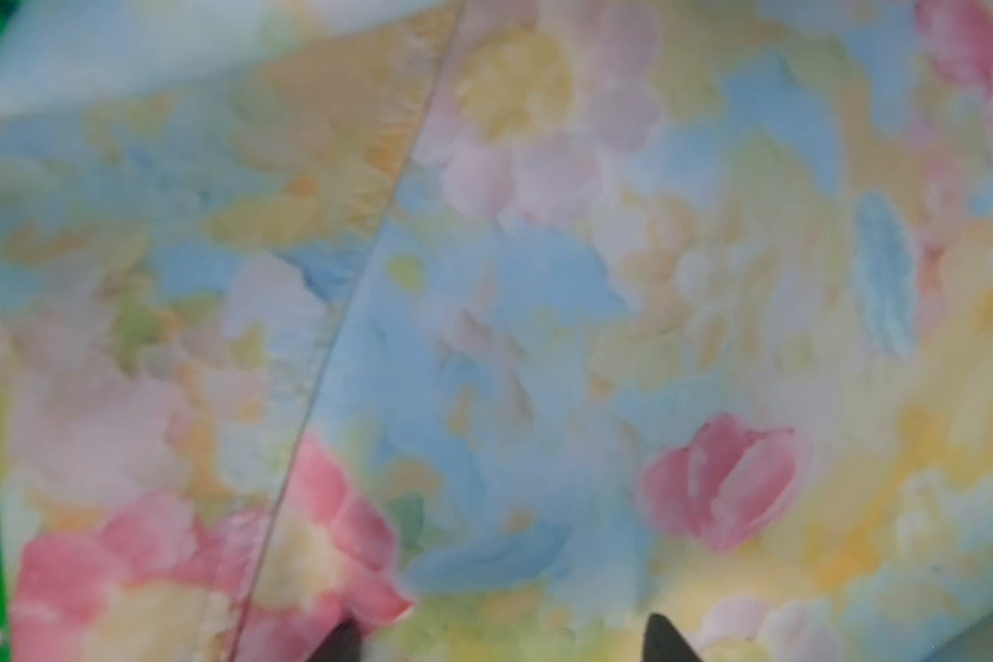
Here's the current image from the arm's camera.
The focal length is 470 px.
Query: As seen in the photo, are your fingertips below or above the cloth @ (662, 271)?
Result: Below
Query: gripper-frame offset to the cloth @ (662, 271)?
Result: 2.6 centimetres to the right / 6.2 centimetres up / 1.3 centimetres forward
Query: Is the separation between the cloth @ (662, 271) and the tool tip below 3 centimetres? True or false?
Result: False
